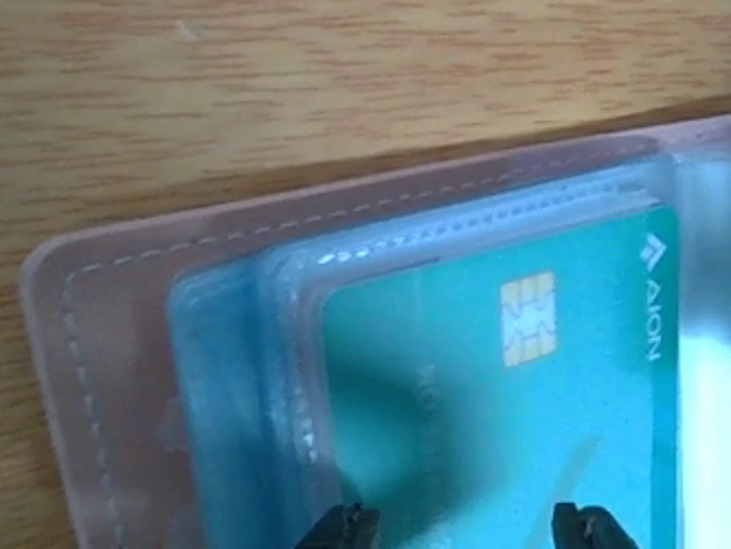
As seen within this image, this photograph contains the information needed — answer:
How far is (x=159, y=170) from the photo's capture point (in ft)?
0.31

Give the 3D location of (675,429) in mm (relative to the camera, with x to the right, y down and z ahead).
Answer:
(45, 23, 122)

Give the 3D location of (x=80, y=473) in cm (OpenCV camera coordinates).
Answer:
(-3.0, 2.1, 9.7)

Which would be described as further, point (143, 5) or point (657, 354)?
point (657, 354)

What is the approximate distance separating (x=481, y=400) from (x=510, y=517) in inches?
0.68

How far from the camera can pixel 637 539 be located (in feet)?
0.40

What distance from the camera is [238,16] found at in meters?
0.09

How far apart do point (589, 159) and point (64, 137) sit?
0.219ft

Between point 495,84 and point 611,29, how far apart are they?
21mm

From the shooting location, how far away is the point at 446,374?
0.332ft

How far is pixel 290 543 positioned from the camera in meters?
0.10

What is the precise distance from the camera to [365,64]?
10.1 centimetres

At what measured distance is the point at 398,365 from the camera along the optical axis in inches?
3.86

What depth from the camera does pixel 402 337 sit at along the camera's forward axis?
98mm

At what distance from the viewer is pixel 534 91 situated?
0.11 metres

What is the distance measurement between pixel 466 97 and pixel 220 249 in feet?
0.12

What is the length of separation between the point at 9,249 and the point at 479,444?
0.186ft

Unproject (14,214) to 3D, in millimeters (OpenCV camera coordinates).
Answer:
(-34, -6, 89)

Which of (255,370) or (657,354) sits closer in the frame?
(255,370)

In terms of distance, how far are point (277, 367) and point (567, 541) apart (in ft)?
0.12
